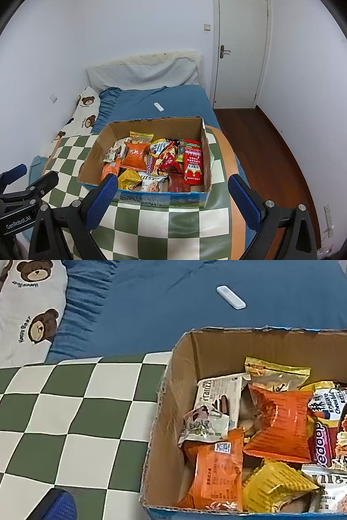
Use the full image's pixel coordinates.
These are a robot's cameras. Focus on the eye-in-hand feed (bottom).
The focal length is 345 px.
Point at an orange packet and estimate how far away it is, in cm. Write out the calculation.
Position in the image: (279, 422)
Endpoints: (256, 422), (311, 425)
Size in the image = sqrt((311 - 256)^2 + (425 - 422)^2) = 55 px
True size: about 6.4 cm
Depth = focal length * true size / size in the image = 345 * 6.4 / 55 = 40.1 cm
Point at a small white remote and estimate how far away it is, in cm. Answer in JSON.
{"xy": [231, 297], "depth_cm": 126.6}
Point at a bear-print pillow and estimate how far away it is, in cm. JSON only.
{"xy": [10, 324], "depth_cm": 108.2}
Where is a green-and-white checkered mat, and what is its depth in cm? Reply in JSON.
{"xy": [77, 413], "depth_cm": 46.1}
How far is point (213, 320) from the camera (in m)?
1.178
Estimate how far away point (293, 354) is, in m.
0.437
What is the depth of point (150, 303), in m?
1.248
